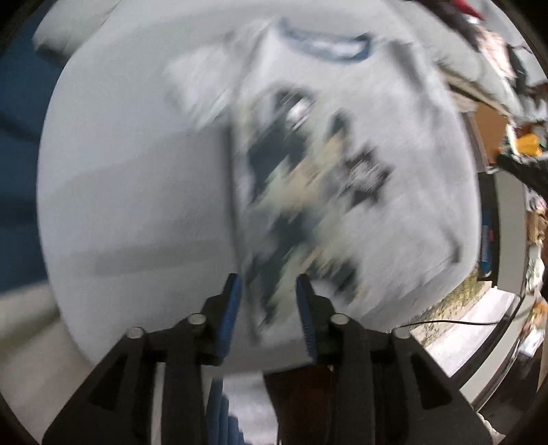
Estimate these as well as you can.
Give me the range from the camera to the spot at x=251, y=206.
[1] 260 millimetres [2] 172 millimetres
[2] 172 millimetres
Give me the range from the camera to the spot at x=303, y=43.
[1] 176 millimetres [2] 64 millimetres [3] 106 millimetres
[1] 176 millimetres
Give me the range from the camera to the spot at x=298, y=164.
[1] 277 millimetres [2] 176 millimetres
[2] 176 millimetres
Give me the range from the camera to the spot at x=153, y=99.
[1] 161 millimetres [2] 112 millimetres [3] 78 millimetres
[1] 161 millimetres
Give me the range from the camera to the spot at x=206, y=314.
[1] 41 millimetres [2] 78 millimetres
[2] 78 millimetres
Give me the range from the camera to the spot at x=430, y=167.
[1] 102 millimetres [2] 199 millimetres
[2] 199 millimetres
